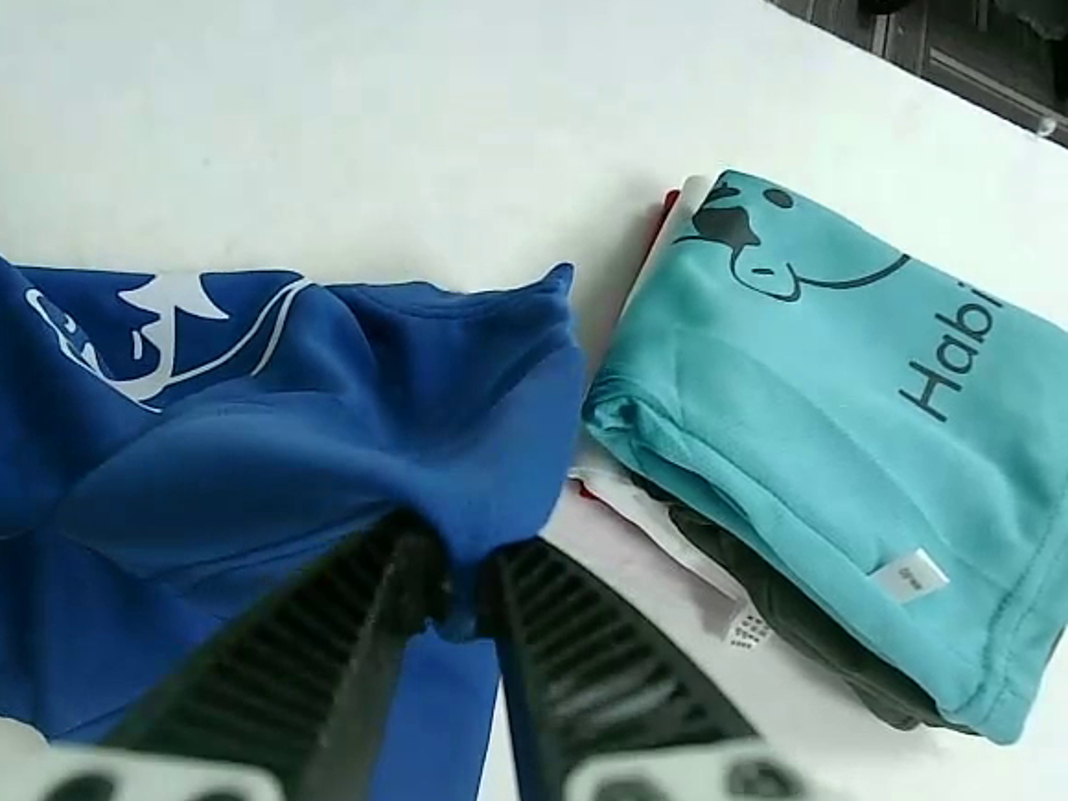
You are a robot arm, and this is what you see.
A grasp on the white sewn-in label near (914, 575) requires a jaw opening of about 1.5 centimeters.
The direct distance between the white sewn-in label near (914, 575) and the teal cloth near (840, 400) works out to 5.5 centimeters.
